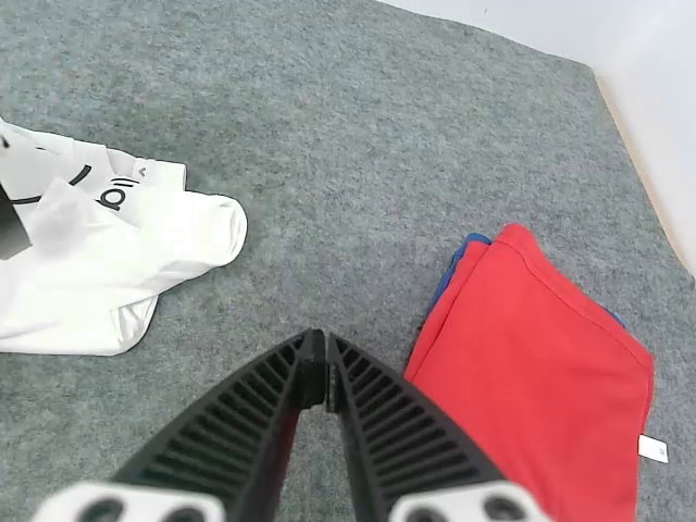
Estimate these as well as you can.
Operator: What's the depth of the blue shirt near <460, 253> in this frame?
Robot: About 346 mm from the camera.
Operator: Estimate how far from the lens the red shirt near <544, 338> is.
Robot: Around 332 mm.
Operator: Which is nearer to us in this shot, point <223, 325> or point <626, 201>?
Robot: Closer: point <223, 325>
Operator: Find the distance between the red shirt near <544, 338> and point <306, 85>.
Robot: ~274 mm
Operator: What's the distance to point <375, 108> from the camera position?
Robot: Point <375, 108> sits about 434 mm away.
Operator: What's the straight distance from the blue shirt near <460, 253> over to point <375, 108>?
Robot: I get 165 mm.
Operator: Range to point <331, 377>?
Robot: 122 mm from the camera.
